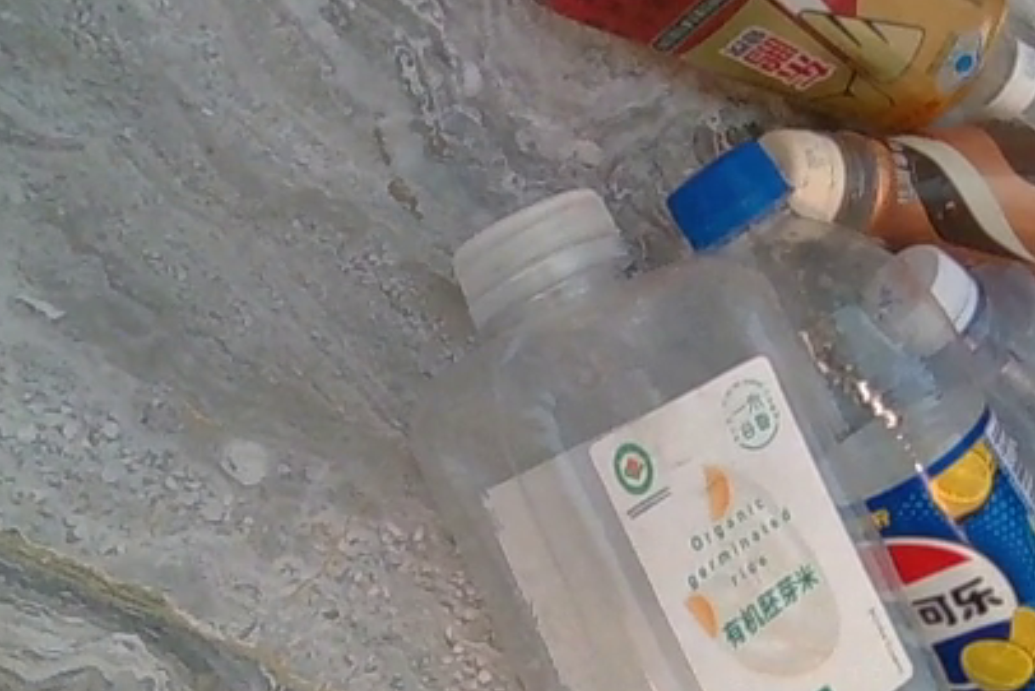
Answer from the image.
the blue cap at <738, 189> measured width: 2 cm
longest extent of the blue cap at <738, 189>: 3 cm
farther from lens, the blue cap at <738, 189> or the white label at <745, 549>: the blue cap
